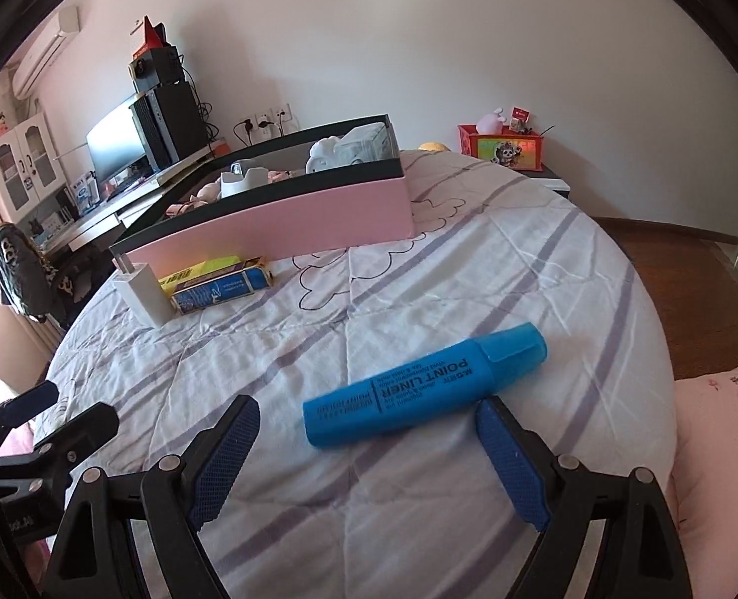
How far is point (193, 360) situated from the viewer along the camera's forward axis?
0.530 ft

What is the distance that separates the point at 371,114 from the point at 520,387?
54.09 inches

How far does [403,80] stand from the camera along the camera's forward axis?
106.8cm

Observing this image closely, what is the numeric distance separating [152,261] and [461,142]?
1.302m

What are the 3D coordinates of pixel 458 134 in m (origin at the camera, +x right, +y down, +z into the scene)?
(0.403, -0.754, 1.211)

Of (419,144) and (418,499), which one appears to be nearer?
(418,499)

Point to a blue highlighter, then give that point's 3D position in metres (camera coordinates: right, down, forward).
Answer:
(421, 383), at (0.020, 0.031, 0.110)

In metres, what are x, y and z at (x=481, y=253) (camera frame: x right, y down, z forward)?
(0.071, -0.029, 0.184)

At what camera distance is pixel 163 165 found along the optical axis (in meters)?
1.015

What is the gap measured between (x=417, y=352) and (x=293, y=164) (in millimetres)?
360

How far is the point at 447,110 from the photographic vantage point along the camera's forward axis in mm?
1142

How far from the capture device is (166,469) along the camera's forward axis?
0.199ft

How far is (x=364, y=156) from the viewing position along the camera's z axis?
0.761ft

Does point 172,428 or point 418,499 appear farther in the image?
point 172,428

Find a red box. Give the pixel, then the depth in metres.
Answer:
[500, 144], 1.031 metres

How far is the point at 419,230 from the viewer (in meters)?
0.219

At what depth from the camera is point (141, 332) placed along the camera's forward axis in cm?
19.4

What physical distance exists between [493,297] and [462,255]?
42mm

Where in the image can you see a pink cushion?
(720, 450)

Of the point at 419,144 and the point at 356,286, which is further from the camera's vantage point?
the point at 419,144
